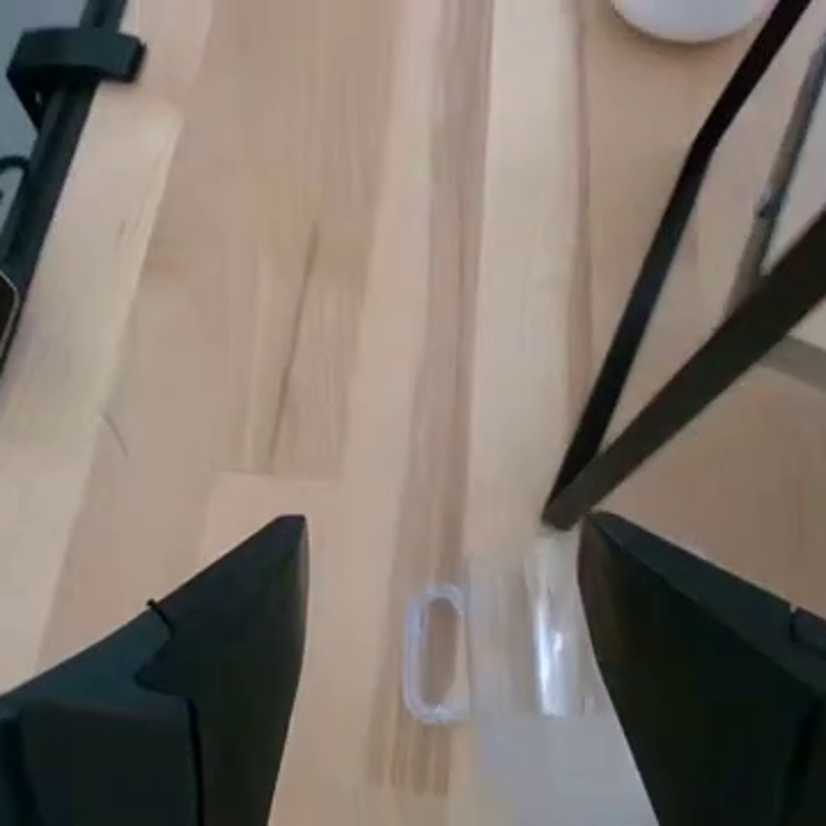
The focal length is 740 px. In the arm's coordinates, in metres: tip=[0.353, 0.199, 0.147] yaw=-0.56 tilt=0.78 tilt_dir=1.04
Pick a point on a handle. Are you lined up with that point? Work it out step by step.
Handle: pixel (437, 714)
Going straight down, the gripper lands at: (415, 657)
Error right in the image ~ 0.007 m
Error up in the image ~ -0.018 m
Image right, in the arm's axes = (cos(yaw), sin(yaw)) = (cos(-0.56), sin(-0.56)) = (0.847, -0.531)
Image up, in the arm's axes = (-sin(yaw), cos(yaw)) = (0.531, 0.847)
Move = error right * image right + error up * image up = 0.007 * (0.847, -0.531) + (-0.018) * (0.531, 0.847) = (-0.004, -0.019) m
New position = tip + move = (0.353, 0.199) + (-0.004, -0.019) = (0.349, 0.180) m
Length of the move = sqrt((-0.004)**2 + (-0.019)**2) = 0.019 m
Lined up (within 0.02 m)? 0.019 < 0.02, so yes
